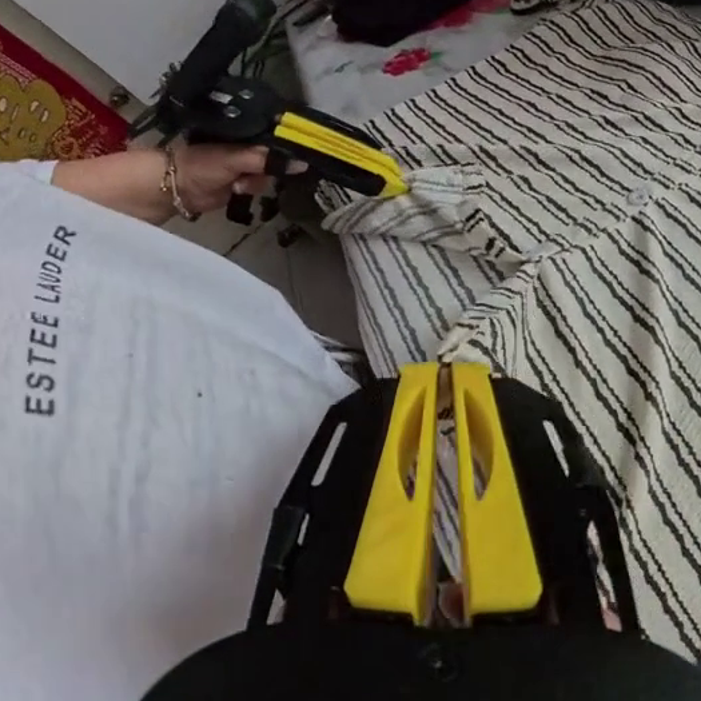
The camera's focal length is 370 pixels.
Where along the depth axis is the spot at (674, 534), counting from the camera? Use centimetres. Number only.
14.2
Tell me which of the spot at (447, 253) and the spot at (625, 489) is more distant from the lens.
spot at (447, 253)
The spot at (323, 63) vs the spot at (421, 36): is the first one nearer the camera? Answer yes or no.
no
Depth of the spot at (532, 335) from the viewer? Use centimetres. Number only.
22.7
the depth at the spot at (486, 257)? Use centimetres. Number only.
26.9
How far is the spot at (625, 489) away from the spot at (532, 335)? Use centimetres. Number only.
11.5
